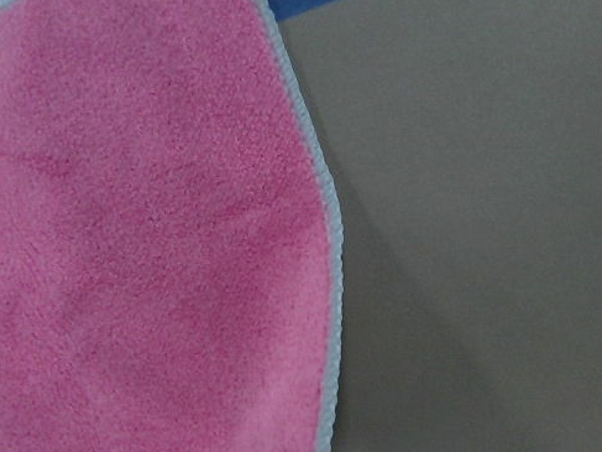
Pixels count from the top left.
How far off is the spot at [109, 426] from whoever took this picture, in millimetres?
213 mm
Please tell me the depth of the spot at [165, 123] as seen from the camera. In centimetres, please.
21.1 cm
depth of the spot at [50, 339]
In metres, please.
0.219 m
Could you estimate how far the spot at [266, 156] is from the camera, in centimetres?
20.3 cm
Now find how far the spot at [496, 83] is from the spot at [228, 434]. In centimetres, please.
15.0 cm
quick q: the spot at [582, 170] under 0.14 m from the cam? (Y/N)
N
